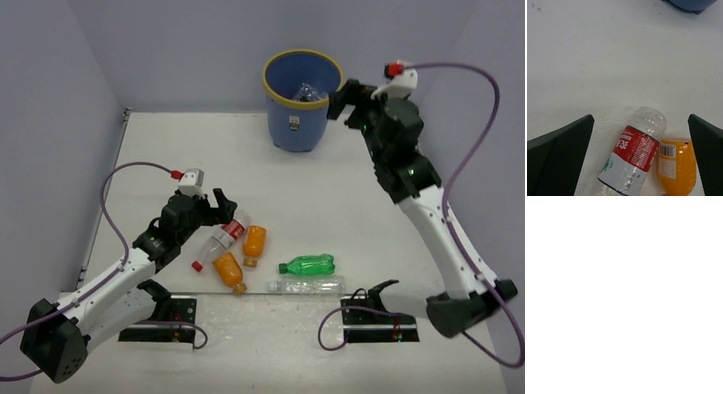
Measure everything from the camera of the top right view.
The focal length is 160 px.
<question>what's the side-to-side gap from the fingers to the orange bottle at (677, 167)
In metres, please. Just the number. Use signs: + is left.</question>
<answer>-0.055</answer>
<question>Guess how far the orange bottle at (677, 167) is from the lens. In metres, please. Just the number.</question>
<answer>0.246</answer>
